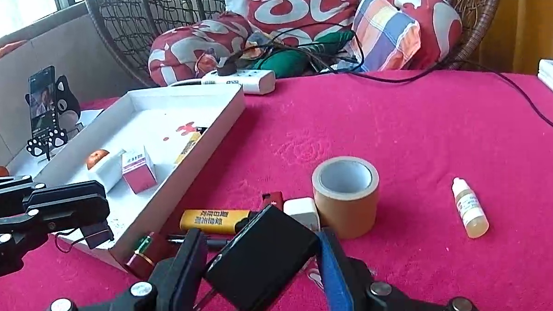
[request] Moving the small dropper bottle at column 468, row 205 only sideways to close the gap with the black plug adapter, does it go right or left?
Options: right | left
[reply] left
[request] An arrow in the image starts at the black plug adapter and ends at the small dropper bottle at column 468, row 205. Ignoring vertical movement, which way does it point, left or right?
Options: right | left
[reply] right
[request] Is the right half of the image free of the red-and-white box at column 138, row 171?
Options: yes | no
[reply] yes
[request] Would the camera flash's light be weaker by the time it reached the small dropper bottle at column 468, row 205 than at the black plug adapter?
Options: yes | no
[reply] yes
